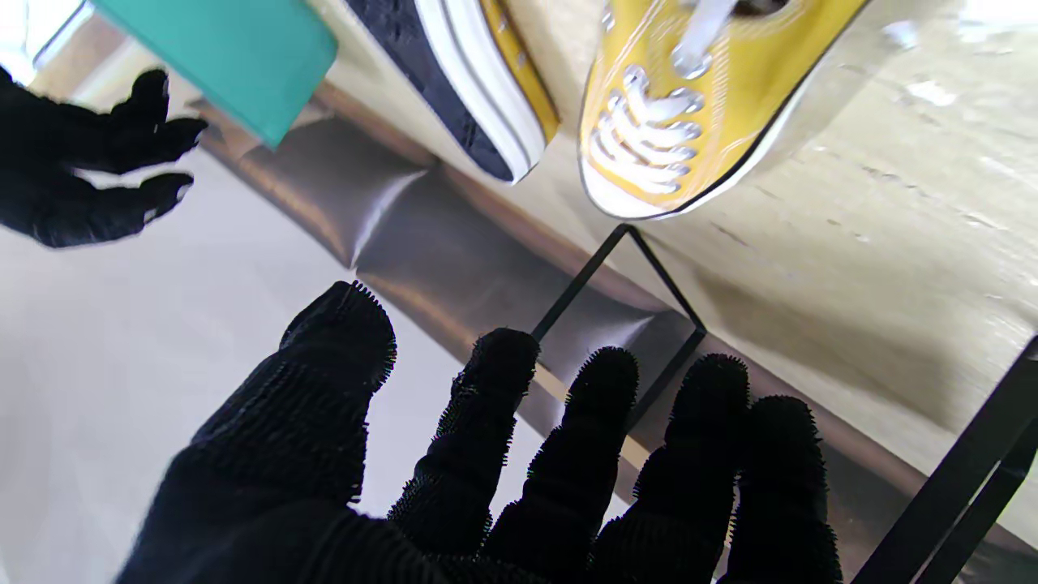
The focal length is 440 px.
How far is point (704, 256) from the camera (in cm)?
36.1
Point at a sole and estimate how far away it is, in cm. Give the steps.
Pixel: (459, 35)
Endpoints: (457, 94), (510, 68)
Size in the image = √((510 − 457)² + (94 − 68)²) = 59 px
Physical size ≈ 3.4 cm
Distance from the camera = focal length × physical size / size in the image = 440 × 3.4 / 59 = 25.4 cm
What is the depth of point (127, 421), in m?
0.639
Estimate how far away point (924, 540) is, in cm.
18.1
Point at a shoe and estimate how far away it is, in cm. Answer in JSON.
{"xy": [704, 63], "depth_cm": 13.3}
